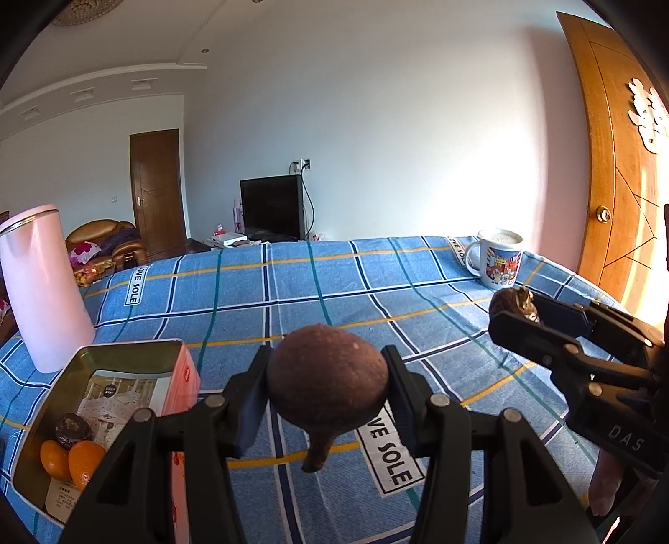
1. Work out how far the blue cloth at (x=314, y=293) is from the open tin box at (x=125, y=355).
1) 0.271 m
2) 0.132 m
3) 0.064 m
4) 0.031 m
1
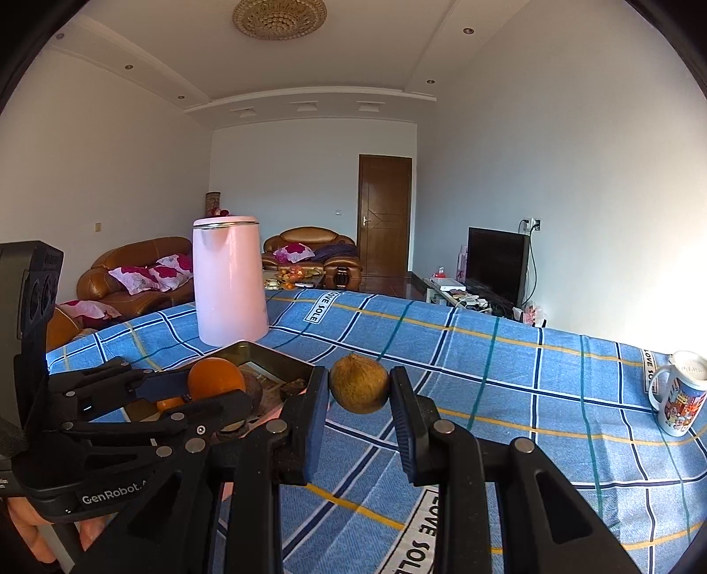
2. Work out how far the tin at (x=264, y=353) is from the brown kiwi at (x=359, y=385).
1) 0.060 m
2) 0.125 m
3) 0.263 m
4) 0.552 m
3
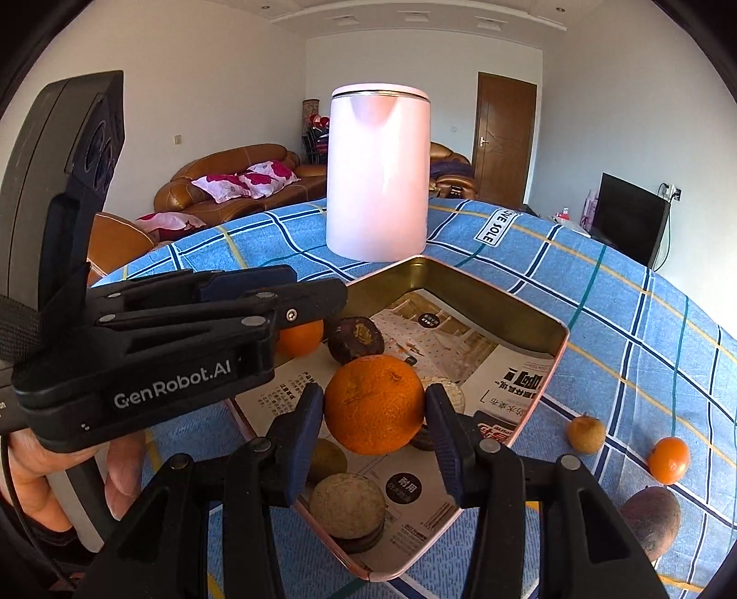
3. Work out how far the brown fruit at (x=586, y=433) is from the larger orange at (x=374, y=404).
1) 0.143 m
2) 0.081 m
1
